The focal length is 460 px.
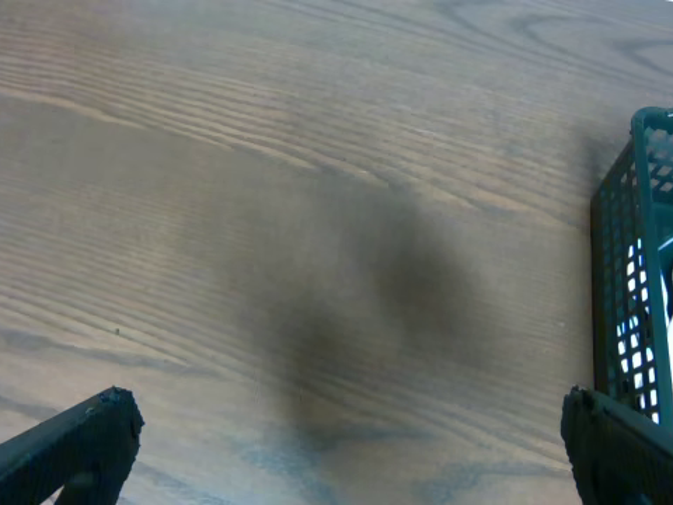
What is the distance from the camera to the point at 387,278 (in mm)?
340

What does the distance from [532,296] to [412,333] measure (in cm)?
9.7

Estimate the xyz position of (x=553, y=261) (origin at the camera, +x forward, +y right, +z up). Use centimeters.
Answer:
(35.1, 16.9, -0.7)

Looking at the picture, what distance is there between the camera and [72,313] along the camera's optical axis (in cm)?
32.1

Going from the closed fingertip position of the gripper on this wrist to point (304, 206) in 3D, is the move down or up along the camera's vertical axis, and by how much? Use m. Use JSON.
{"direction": "up", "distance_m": 0.070}

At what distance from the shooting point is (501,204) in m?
0.374

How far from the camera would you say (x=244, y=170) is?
1.250 ft

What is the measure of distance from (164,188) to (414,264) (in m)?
0.209

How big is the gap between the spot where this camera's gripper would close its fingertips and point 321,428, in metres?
0.212

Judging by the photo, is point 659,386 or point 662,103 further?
point 662,103

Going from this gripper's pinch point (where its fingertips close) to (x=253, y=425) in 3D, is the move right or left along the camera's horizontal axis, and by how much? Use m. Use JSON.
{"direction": "left", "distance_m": 0.055}

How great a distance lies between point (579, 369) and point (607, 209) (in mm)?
123

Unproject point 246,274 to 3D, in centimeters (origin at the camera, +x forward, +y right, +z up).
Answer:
(33.9, -6.7, -1.6)

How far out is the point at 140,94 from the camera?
0.417m

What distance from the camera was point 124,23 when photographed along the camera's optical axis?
460 millimetres

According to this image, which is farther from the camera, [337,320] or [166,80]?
[166,80]

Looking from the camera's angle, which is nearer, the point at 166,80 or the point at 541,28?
the point at 166,80

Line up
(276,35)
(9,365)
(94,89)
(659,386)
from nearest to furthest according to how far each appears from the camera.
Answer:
1. (659,386)
2. (9,365)
3. (94,89)
4. (276,35)

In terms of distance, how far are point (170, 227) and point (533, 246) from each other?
0.935 ft

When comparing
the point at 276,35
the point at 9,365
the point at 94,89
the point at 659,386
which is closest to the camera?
the point at 659,386

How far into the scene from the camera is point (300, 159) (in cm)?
38.8

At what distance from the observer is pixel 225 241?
0.350 metres

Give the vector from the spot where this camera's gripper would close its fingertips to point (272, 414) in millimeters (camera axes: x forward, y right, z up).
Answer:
(200, -43, -71)

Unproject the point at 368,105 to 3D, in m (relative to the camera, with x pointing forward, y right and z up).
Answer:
(0.419, 0.029, 0.135)

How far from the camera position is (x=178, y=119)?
404mm

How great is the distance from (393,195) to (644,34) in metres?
0.358

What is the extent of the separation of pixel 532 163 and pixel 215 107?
0.286 m
